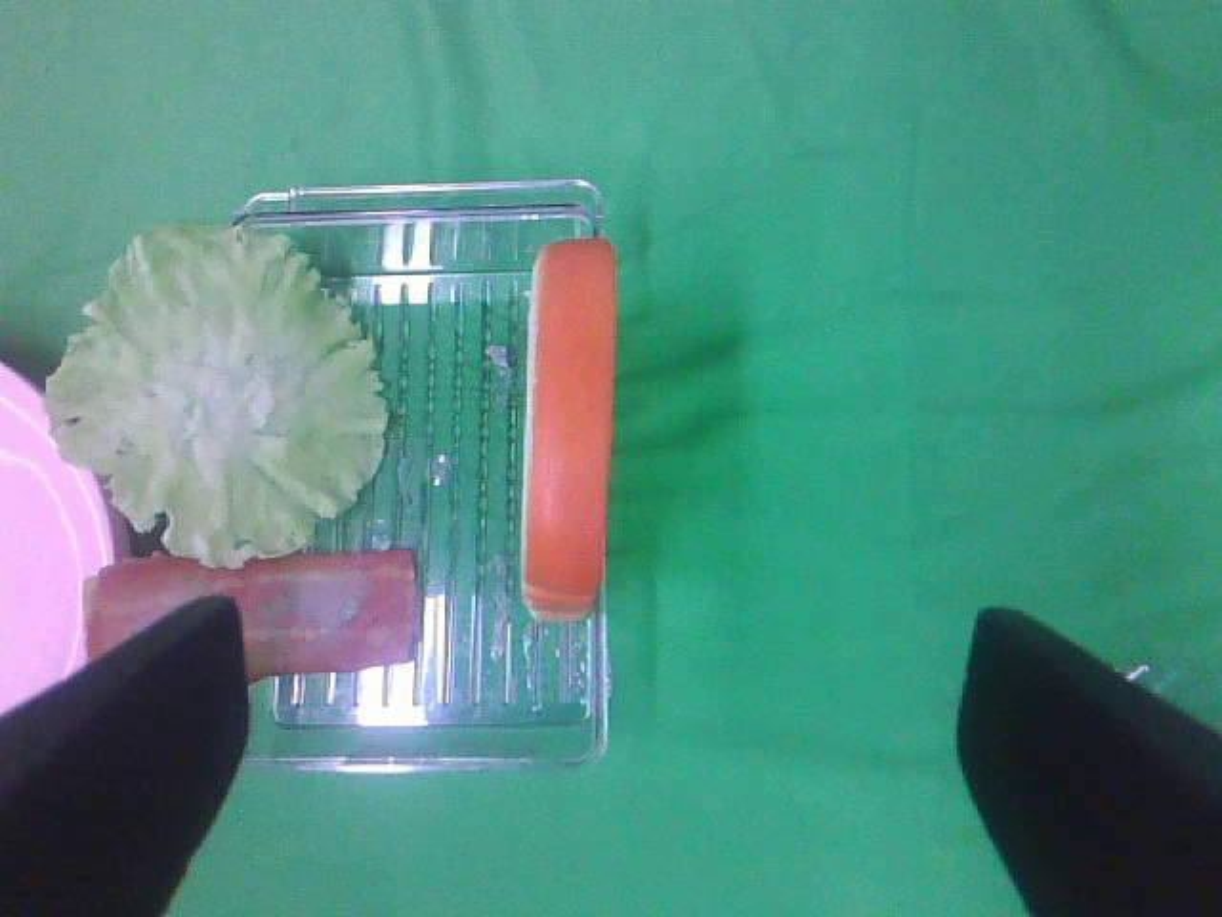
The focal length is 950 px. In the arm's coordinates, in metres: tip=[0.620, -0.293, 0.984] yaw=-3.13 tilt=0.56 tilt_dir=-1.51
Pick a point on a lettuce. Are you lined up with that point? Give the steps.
Lettuce: at (218, 390)
Going straight down, the gripper lands at: (614, 631)
Gap right in the image: about -0.132 m
Gap up in the image: about 0.081 m
Image right, in the arm's axes = (cos(yaw), sin(yaw)) = (cos(-3.13), sin(-3.13)) = (-1.000, -0.012)
Image up, in the arm's axes = (-sin(yaw), cos(yaw)) = (0.012, -1.000)
Move = gap right * image right + gap up * image up = -0.132 * (-1.000, -0.012) + 0.081 * (0.012, -1.000) = (0.133, -0.079) m
Goal = tip + move = (0.620, -0.293) + (0.133, -0.079) = (0.753, -0.372) m
Length of the move = sqrt(0.133^2 + (-0.079)^2) = 0.155 m
Lined up (within 0.02 m)? 0.155 >= 0.02, so no
